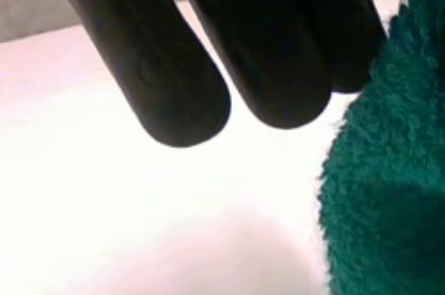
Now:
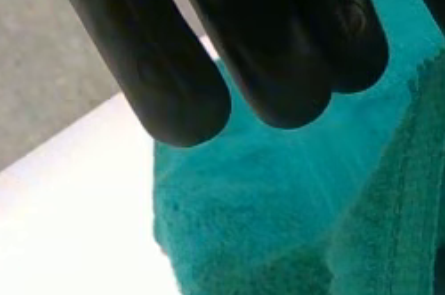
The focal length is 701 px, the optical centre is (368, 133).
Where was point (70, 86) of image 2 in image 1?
out of view
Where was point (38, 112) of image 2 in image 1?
out of view
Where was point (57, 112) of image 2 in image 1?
out of view
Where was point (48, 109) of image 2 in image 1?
out of view
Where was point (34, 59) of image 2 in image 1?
out of view
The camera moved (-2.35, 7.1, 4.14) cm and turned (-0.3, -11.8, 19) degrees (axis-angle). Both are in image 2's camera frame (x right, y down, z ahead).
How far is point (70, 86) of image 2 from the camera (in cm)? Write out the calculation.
Match in image 1: out of view, so can't triangulate
Depth by eye ≈ 60.1 cm
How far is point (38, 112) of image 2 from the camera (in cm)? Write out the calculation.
Match in image 1: out of view, so can't triangulate
Depth by eye ≈ 59.9 cm
